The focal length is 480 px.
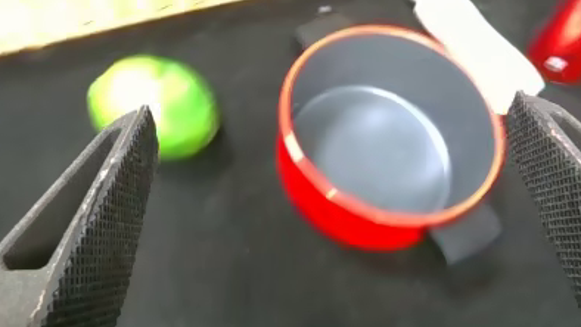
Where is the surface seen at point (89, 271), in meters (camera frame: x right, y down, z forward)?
(-0.035, 0.019, 0.085)

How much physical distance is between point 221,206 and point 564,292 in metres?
0.247

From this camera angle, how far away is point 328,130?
371 millimetres

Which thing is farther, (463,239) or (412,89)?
(412,89)

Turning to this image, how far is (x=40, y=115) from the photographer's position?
34.4 centimetres

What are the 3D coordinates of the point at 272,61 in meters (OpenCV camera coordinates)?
(-0.015, -0.085, 0.392)

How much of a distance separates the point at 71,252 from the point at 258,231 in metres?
0.252

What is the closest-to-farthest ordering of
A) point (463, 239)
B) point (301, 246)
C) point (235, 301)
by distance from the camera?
1. point (463, 239)
2. point (235, 301)
3. point (301, 246)

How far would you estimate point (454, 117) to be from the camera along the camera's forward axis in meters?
0.354

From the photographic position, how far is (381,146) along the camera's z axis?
370 millimetres

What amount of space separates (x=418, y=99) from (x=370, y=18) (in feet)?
0.328

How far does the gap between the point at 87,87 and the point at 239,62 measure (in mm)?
119

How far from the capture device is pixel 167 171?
338 mm

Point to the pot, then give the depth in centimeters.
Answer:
(388,148), 37.1 centimeters

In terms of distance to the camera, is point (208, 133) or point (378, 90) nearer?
point (208, 133)

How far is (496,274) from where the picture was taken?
33.7 centimetres

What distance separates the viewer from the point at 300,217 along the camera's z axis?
33.8 cm

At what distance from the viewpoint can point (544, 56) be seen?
1.330 feet
